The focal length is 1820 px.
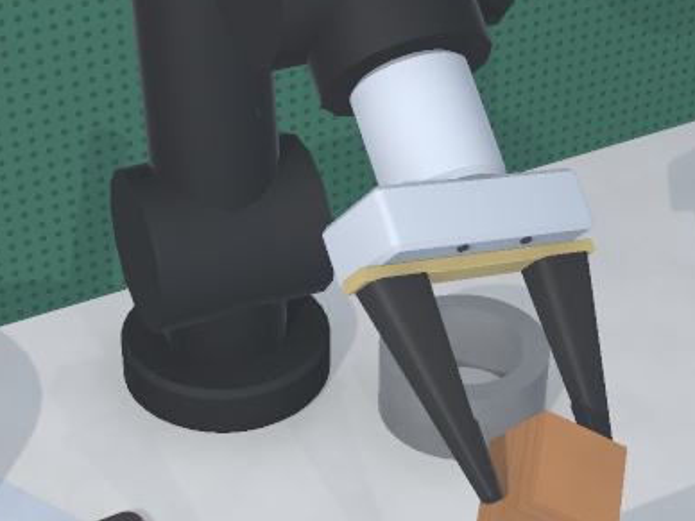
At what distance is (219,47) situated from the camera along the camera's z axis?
1.020 metres

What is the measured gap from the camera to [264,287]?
109.4 cm

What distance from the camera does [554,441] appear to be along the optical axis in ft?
2.363

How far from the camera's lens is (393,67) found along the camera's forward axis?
76.0cm
